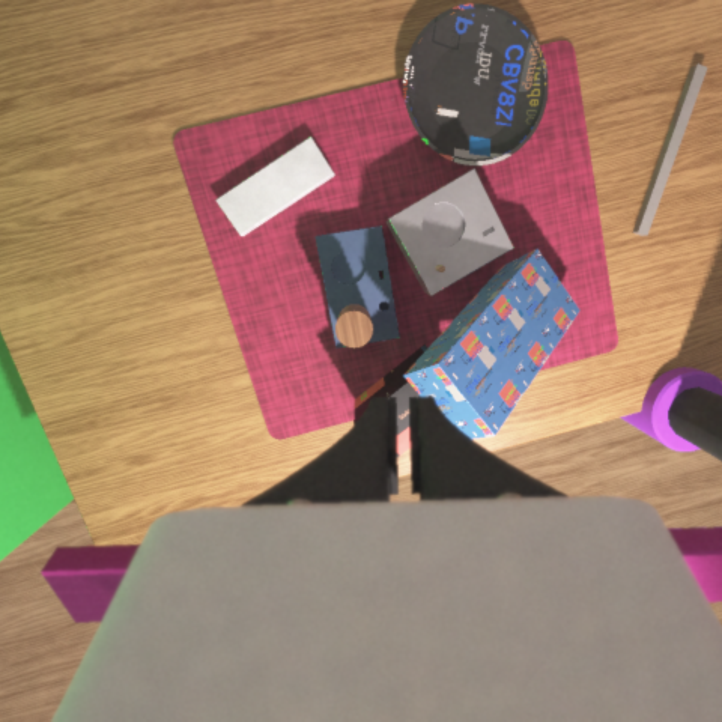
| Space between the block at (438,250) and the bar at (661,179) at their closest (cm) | 14 |
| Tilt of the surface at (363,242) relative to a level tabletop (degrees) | 0 |
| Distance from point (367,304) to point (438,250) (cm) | 8 |
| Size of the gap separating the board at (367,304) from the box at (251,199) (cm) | 4 |
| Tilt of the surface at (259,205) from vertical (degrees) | 90 |
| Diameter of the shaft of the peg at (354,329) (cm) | 3 |
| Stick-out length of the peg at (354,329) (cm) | 6 |
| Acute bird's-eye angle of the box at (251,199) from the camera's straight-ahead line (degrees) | 57 |
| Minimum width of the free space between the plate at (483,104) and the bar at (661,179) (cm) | 13 |
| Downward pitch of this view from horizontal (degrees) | 78 |
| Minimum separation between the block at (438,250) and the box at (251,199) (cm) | 6 |
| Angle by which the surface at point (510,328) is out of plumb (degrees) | 54 |
